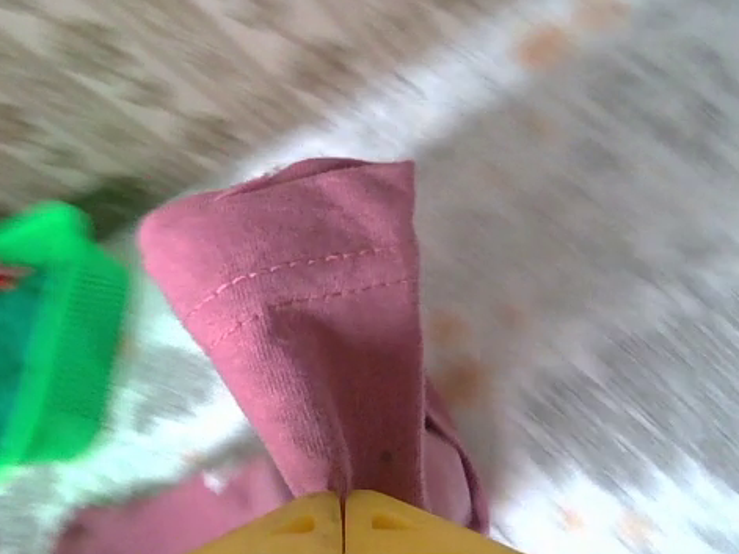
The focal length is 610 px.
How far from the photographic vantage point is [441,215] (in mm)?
428

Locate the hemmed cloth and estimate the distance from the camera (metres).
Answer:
(314, 320), 0.111 metres

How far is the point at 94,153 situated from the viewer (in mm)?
616

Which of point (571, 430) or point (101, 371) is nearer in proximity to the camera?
point (571, 430)

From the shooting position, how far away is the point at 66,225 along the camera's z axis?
1.855 ft

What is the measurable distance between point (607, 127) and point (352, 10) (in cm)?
23.0

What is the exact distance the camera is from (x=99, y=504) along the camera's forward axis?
0.521 m

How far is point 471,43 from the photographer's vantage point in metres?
0.475

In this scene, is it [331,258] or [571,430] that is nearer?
[331,258]

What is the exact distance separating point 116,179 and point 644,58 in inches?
20.49

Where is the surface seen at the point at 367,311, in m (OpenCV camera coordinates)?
(0.000, 0.006, 0.113)

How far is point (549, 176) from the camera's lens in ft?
1.281

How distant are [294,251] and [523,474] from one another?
10.35 inches

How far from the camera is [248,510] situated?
1.359 ft

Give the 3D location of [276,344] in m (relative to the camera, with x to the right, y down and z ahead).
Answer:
(-0.016, 0.012, 0.105)

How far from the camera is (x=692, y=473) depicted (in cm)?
28.7

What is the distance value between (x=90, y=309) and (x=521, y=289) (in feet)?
1.290

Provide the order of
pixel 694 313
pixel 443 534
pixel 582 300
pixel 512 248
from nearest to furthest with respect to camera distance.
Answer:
pixel 443 534
pixel 694 313
pixel 582 300
pixel 512 248
